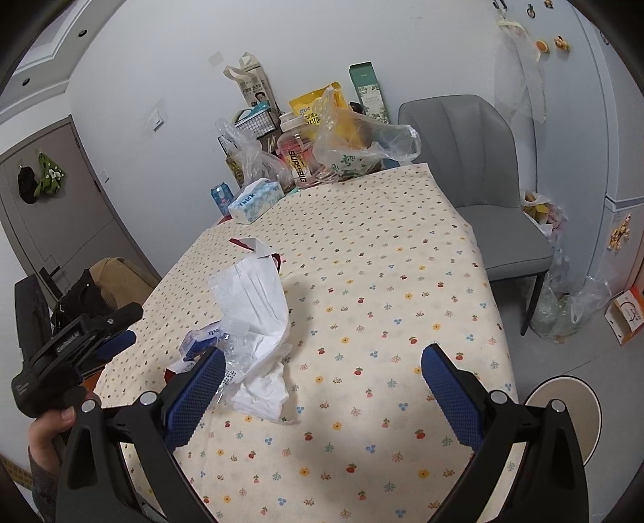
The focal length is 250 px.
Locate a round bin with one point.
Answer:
[584,409]

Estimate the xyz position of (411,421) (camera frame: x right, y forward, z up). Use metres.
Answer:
(0.068, 0.155, -0.110)

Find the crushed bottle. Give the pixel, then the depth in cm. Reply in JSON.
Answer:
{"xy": [235, 342], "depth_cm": 24.4}

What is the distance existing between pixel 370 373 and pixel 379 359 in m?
0.015

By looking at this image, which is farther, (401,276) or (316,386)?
(401,276)

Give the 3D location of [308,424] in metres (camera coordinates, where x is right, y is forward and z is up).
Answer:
(-0.012, 0.183, -0.126)

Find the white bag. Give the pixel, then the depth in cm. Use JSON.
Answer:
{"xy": [258, 313], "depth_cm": 27.0}

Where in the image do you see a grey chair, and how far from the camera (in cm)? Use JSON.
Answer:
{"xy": [475, 180], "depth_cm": 79.8}

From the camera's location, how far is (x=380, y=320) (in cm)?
24.3

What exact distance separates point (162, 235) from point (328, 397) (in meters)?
1.707

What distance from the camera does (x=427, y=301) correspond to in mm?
236

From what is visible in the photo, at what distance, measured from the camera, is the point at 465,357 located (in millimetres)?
176

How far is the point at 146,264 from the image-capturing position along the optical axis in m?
1.639

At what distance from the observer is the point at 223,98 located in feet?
2.834

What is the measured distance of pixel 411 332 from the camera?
0.713ft

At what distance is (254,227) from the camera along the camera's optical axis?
587 millimetres

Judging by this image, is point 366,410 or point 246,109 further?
point 246,109

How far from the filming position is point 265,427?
192 mm

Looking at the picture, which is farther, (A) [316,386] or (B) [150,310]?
(B) [150,310]

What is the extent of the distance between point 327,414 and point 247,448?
0.083m

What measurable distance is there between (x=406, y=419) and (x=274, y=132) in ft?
3.362
